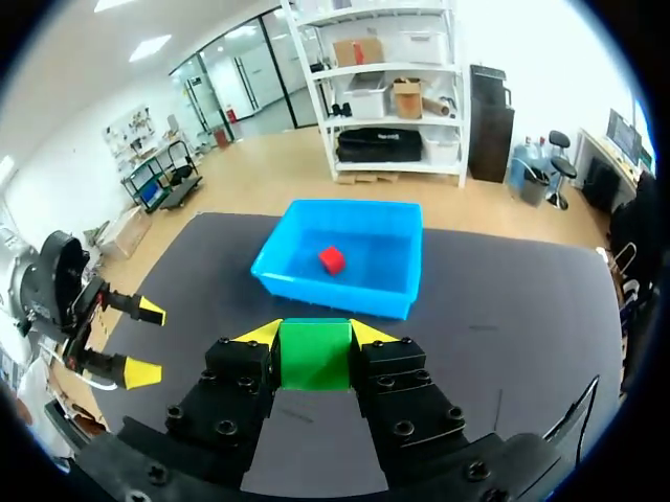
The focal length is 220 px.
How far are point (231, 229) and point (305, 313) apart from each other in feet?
1.004

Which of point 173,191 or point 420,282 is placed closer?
point 420,282

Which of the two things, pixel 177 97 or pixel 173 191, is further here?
pixel 177 97

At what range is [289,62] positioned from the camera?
2524 mm

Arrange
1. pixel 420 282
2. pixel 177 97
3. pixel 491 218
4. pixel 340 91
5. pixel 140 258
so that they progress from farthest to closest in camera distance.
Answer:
pixel 177 97, pixel 140 258, pixel 340 91, pixel 491 218, pixel 420 282

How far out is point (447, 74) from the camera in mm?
1198

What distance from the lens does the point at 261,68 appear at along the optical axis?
2650 millimetres

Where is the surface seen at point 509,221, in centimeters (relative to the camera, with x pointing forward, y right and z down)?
(114.9, 130.8, -16.0)

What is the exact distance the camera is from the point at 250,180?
231.6 cm

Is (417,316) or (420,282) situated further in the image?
(420,282)

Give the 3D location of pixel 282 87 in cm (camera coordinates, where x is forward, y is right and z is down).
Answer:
(283.6, -65.4, -248.9)

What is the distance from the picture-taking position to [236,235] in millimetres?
494

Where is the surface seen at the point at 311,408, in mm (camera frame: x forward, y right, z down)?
(223, -15, 207)

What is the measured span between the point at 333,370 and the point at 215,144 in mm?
4755

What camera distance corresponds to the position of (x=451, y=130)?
142.5 cm

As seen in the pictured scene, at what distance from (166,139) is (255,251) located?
435.3cm

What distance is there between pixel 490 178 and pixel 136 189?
14.859 ft

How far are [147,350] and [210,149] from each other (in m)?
4.573

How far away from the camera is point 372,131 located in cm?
171.0

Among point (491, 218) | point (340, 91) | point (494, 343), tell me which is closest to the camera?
point (494, 343)

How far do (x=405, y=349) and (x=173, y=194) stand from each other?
329.0 centimetres

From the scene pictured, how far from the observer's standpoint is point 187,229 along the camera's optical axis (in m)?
0.569

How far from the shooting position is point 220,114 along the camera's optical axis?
3.294m
